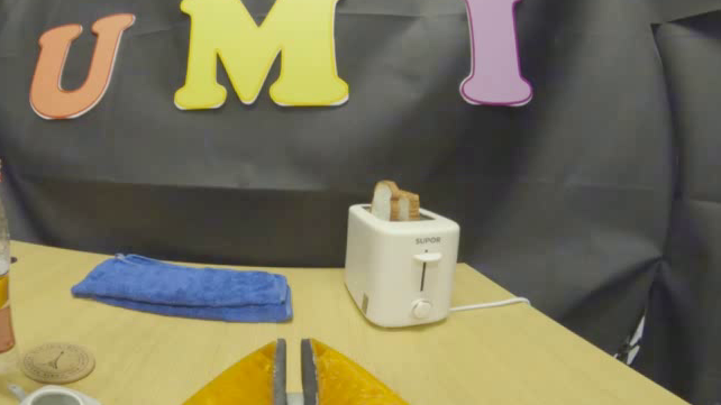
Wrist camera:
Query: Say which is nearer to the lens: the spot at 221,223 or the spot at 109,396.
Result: spot at 109,396
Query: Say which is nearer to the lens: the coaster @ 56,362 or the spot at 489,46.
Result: coaster @ 56,362
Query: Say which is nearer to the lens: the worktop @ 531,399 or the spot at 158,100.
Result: worktop @ 531,399
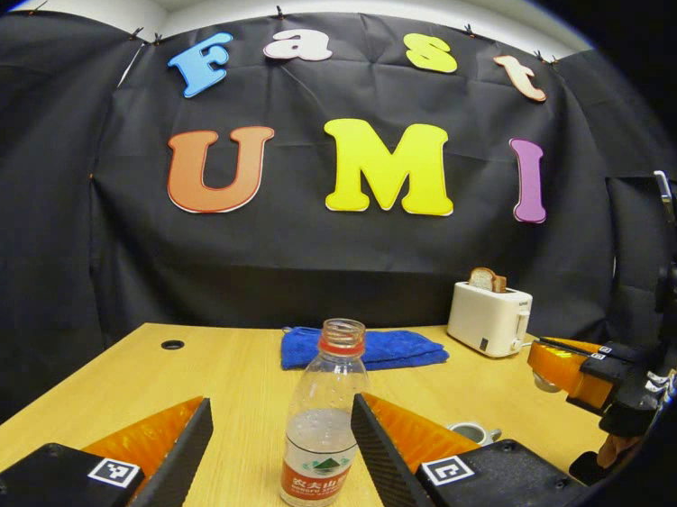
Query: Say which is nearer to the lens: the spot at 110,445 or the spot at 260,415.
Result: spot at 110,445
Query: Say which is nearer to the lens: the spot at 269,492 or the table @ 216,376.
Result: spot at 269,492
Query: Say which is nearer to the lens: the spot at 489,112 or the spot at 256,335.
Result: spot at 256,335
